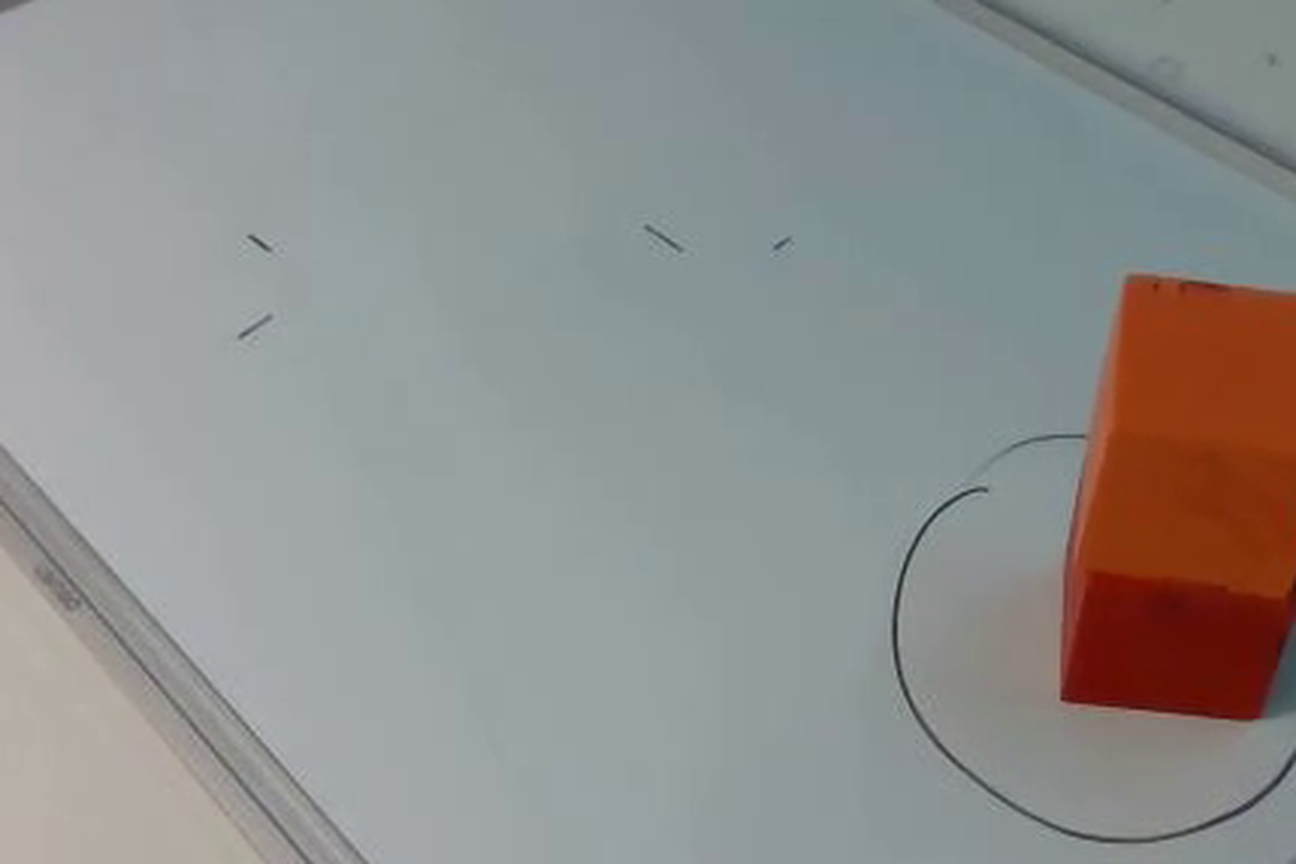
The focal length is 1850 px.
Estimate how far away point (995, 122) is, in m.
0.65
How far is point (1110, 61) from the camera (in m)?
0.68
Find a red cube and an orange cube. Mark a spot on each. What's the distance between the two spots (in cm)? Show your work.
Red cube: pixel (1170, 638), depth ≈ 45.5 cm
Orange cube: pixel (1215, 433), depth ≈ 40.4 cm
Difference across the image ≈ 4.7 cm
Depth difference = 45.5 - 40.4 = 5.1 cm
Straight-line distance = √(difference across the image² + depth difference²) = √(4.7² + 5.1²) = 6.9 cm
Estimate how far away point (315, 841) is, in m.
0.46
